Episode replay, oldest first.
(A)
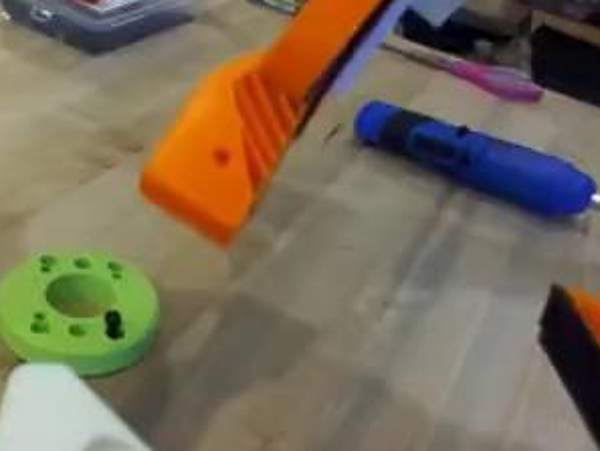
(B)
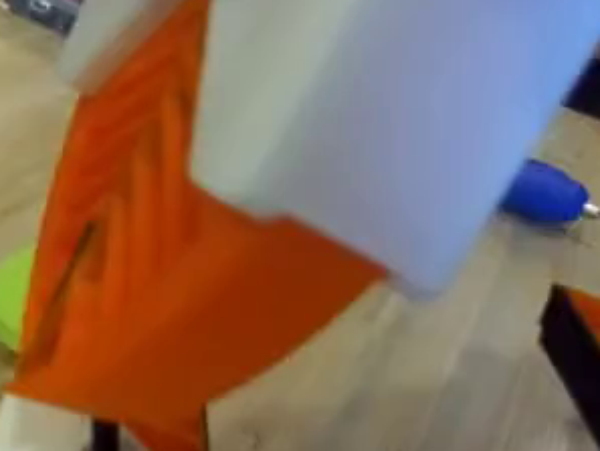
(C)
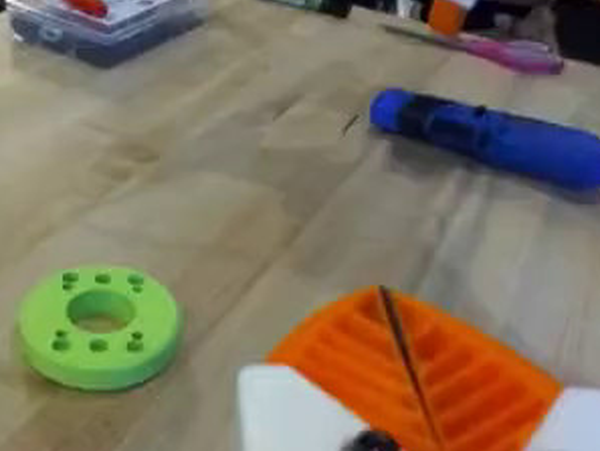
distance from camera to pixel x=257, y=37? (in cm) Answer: 85.2
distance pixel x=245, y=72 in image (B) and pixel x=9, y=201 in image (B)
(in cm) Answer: 41.7
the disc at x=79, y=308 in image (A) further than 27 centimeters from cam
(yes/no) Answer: Yes
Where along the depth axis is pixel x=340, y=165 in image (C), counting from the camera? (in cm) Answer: 62.9
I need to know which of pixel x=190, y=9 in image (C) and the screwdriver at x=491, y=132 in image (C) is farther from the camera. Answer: pixel x=190, y=9 in image (C)
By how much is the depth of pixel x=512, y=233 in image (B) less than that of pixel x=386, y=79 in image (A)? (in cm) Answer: 21.3
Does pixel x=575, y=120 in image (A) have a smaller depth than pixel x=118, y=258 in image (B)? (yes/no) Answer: No
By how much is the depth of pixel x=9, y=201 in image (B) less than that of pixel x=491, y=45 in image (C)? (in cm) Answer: 43.2
